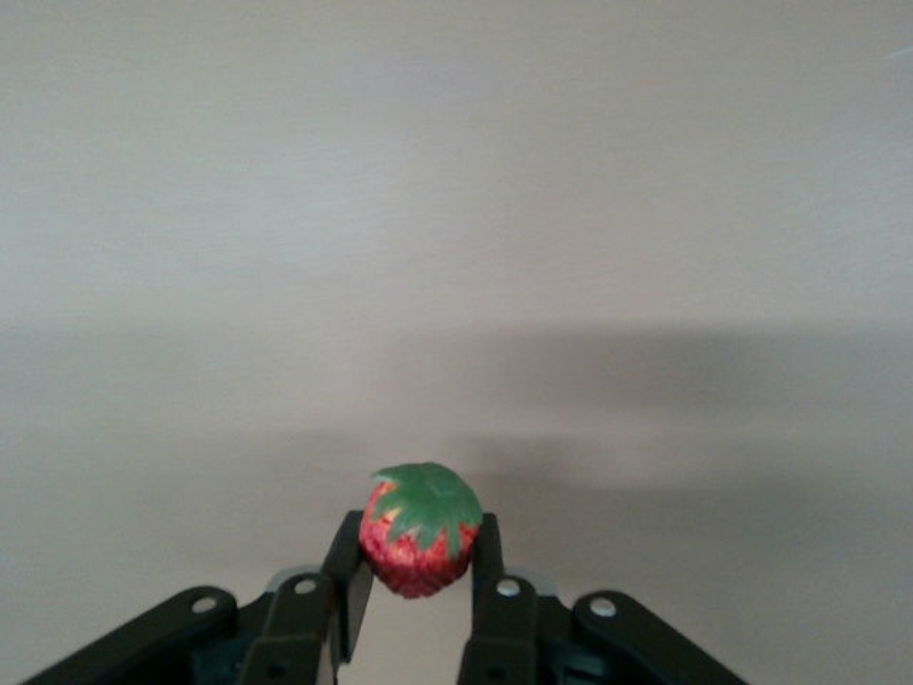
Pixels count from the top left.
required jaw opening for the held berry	2.9 cm
